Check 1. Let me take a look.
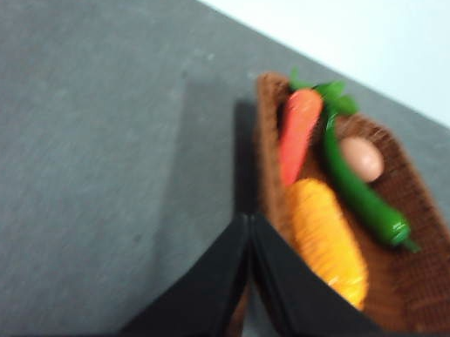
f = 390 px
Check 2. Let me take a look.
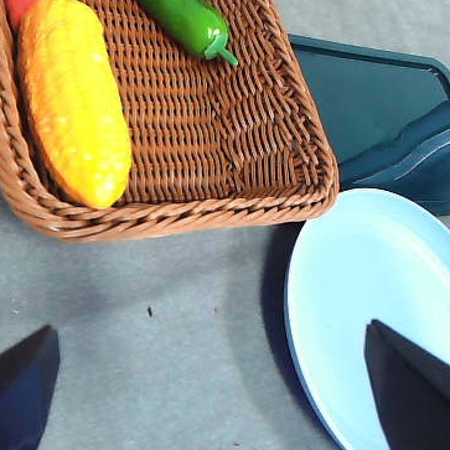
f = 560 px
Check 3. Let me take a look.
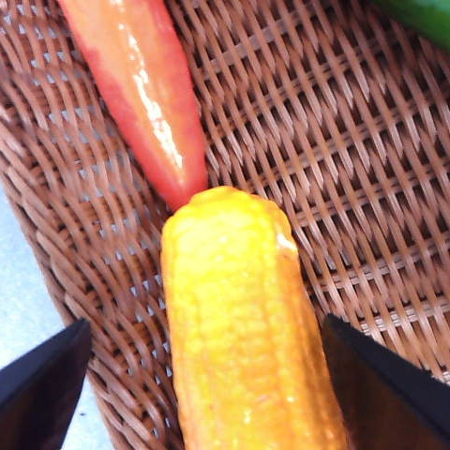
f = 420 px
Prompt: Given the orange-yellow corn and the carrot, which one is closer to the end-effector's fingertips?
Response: The orange-yellow corn

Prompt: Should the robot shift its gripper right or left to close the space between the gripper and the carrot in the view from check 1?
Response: Right

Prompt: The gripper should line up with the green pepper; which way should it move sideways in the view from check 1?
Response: Right

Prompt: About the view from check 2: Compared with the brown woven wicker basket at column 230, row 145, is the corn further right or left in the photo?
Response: Left

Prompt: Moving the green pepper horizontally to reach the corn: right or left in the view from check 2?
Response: Left

